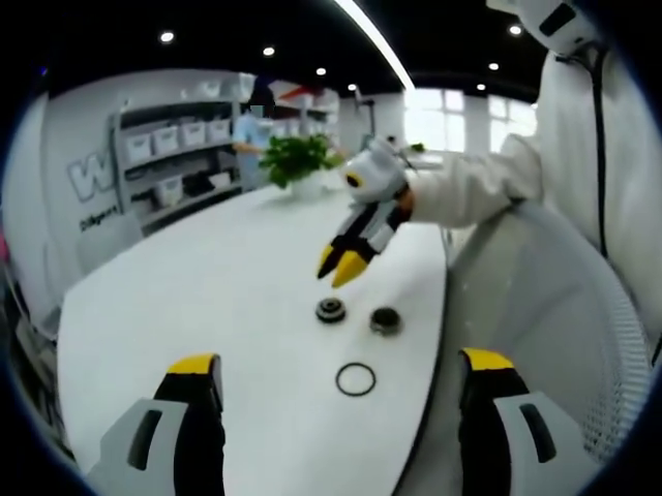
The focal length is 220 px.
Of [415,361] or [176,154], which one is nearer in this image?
[415,361]

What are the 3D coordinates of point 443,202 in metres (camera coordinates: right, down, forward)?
(0.160, -0.077, 0.295)

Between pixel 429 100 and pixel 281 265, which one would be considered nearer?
pixel 281 265

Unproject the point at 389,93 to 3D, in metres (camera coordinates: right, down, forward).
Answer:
(1.299, -3.896, 4.213)

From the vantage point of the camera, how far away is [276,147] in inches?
34.15

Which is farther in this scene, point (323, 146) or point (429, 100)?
point (429, 100)

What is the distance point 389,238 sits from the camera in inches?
10.62

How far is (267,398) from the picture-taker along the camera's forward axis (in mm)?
197

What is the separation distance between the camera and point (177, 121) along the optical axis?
5.700ft

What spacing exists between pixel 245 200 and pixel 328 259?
99.4 centimetres

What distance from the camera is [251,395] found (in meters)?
0.199

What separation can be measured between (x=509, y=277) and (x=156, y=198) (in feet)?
8.983

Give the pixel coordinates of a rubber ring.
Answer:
(355,380)

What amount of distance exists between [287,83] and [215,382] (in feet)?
14.757

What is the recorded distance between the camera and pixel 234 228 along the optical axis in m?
0.711

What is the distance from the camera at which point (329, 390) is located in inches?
8.20

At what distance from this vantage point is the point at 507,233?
25.7cm

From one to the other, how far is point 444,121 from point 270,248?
5270 millimetres
